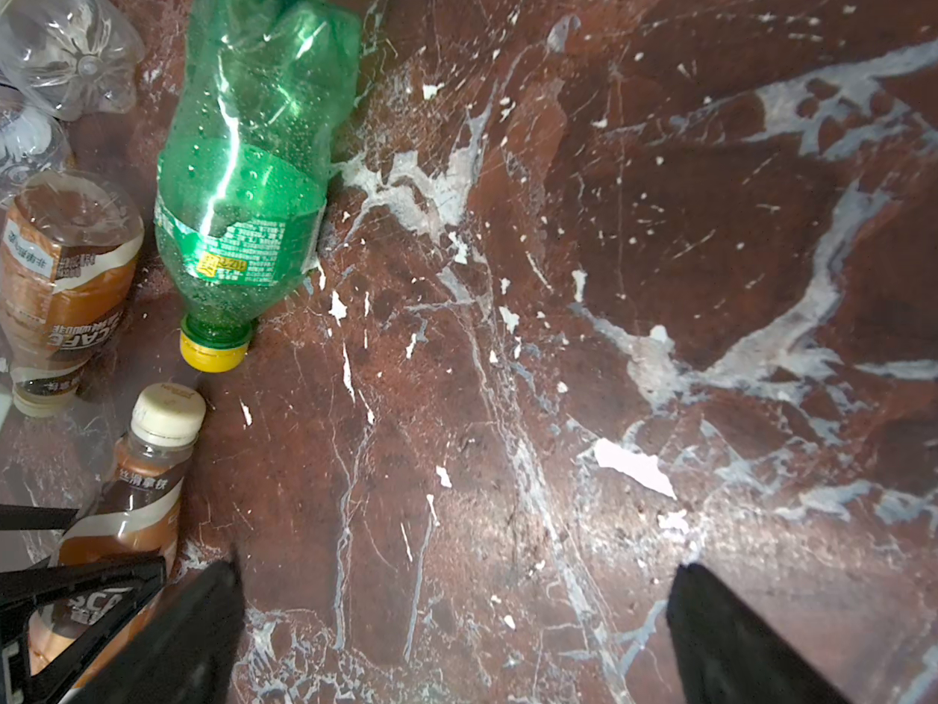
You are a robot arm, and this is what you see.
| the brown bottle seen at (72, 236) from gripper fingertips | 10 in |
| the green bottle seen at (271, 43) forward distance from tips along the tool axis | 4 in |
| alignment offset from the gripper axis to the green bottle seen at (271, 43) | left 2 in; up 3 in |
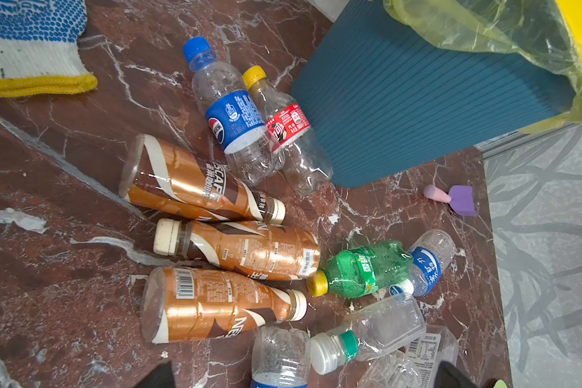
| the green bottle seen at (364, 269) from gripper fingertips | 11 in |
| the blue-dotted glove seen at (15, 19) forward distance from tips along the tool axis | 9 in |
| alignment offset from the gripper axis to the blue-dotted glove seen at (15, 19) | left 10 in; up 5 in |
